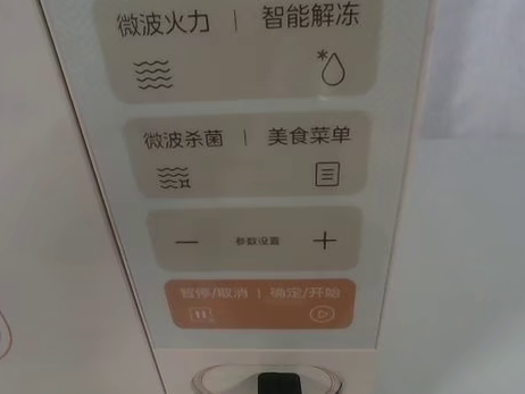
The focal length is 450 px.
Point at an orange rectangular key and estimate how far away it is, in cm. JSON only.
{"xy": [259, 304], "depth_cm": 14.1}
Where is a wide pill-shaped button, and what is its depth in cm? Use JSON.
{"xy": [233, 384], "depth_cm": 16.9}
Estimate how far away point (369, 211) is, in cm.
11.7
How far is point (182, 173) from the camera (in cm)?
11.2
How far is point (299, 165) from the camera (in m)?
0.109
